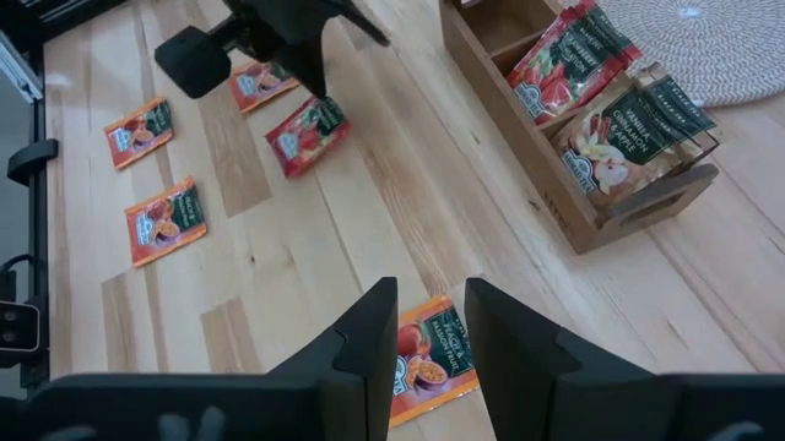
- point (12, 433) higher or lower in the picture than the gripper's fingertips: lower
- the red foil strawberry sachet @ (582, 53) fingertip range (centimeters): 24.5
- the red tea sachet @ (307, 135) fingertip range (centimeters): 29.1
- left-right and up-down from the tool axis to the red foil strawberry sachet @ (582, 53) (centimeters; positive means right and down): [11.9, -7.0]
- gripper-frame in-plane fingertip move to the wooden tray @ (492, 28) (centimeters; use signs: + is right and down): [8.1, -9.6]
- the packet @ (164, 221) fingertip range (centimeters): 34.3
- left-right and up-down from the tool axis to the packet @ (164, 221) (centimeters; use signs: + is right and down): [-22.4, 7.2]
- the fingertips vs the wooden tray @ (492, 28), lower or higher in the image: lower
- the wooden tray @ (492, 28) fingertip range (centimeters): 33.9
